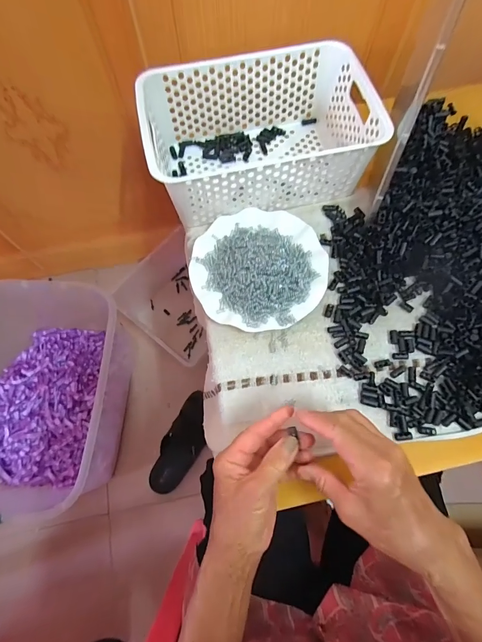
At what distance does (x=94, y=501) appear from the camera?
2.686 feet

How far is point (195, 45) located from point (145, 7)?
82 millimetres

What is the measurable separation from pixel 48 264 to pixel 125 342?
0.327m

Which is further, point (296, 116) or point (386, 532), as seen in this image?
point (296, 116)

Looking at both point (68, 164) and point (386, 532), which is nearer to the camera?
point (386, 532)

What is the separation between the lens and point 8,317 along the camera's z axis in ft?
3.161

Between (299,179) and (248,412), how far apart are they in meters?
0.313

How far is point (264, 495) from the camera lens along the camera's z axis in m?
0.298

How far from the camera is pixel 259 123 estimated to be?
55.9 centimetres

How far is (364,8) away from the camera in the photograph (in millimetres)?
532

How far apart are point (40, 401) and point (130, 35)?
759 mm

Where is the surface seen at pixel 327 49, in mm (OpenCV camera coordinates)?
(124, -390, 480)

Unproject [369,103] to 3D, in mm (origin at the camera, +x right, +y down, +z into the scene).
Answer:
(171, -290, 445)

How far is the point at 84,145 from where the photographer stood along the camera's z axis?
0.665 metres

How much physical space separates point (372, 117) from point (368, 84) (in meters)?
0.046

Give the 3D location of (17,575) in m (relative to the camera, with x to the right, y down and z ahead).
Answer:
(-0.575, 0.656, 0.862)

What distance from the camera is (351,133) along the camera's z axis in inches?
20.02

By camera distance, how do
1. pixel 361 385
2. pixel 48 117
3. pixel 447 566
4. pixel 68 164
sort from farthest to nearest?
1. pixel 68 164
2. pixel 48 117
3. pixel 361 385
4. pixel 447 566

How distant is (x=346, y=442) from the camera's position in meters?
0.278

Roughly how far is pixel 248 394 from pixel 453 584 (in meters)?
0.246

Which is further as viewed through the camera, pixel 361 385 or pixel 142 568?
pixel 142 568

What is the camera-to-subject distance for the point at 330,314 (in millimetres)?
449

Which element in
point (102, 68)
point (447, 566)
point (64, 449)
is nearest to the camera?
point (447, 566)
